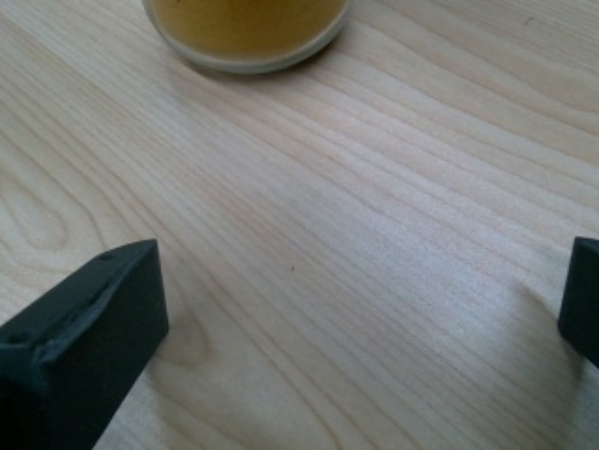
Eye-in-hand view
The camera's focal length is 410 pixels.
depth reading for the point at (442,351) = 8.8 centimeters
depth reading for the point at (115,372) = 6.7 centimeters
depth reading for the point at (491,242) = 9.8 centimeters
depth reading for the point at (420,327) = 9.1 centimeters
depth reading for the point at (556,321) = 9.0 centimeters
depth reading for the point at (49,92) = 13.0 centimeters
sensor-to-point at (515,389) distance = 8.4 centimeters
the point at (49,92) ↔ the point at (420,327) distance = 12.9 centimeters
